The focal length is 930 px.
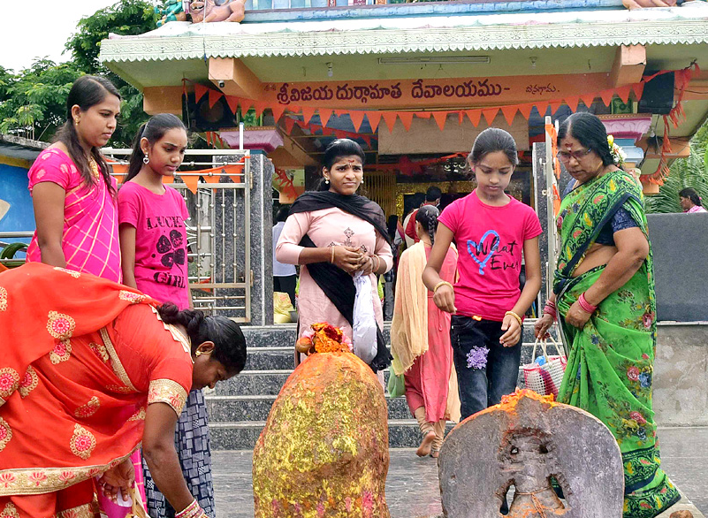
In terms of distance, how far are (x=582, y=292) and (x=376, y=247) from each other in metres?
1.32

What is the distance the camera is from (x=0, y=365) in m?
3.16

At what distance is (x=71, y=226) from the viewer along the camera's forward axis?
376 cm

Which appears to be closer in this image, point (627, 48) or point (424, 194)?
point (627, 48)

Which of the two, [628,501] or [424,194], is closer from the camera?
[628,501]

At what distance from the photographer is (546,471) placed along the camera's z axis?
296 centimetres

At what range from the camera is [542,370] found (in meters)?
3.94

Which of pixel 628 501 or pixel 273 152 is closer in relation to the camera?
pixel 628 501

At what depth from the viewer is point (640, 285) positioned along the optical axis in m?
4.01

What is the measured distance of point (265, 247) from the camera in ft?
31.0

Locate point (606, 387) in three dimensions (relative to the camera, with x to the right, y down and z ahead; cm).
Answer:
(108, 55, 395)

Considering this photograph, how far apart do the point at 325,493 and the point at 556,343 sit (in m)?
5.19

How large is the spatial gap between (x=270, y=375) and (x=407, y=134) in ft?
18.4

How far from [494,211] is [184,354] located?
205cm

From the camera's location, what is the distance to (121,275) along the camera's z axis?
404cm

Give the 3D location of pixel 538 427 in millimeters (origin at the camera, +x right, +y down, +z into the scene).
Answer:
(591, 539, 2967)

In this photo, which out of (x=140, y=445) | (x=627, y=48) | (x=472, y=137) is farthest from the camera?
(x=472, y=137)

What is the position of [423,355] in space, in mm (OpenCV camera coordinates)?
(487, 673, 6497)

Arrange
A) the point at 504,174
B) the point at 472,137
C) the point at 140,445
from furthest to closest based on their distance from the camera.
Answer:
the point at 472,137 → the point at 504,174 → the point at 140,445

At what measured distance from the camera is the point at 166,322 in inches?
135

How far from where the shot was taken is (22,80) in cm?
2924

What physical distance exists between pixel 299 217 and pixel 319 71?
24.0ft

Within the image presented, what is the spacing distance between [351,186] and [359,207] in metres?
0.12
